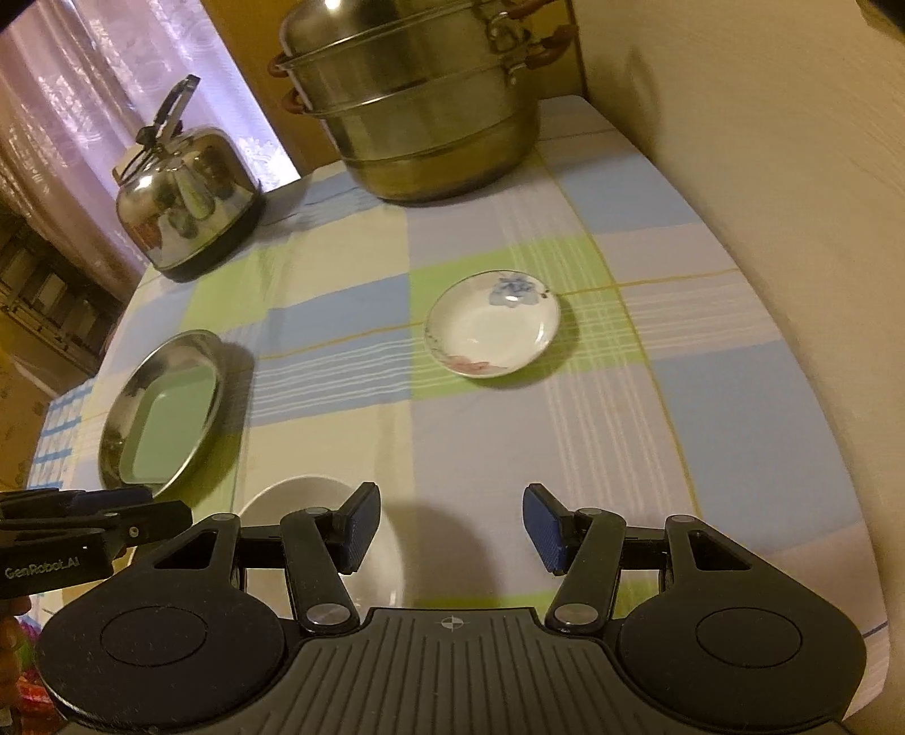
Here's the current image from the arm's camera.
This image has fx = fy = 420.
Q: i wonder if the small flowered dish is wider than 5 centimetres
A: Yes.
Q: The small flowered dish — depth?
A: 32.0 centimetres.
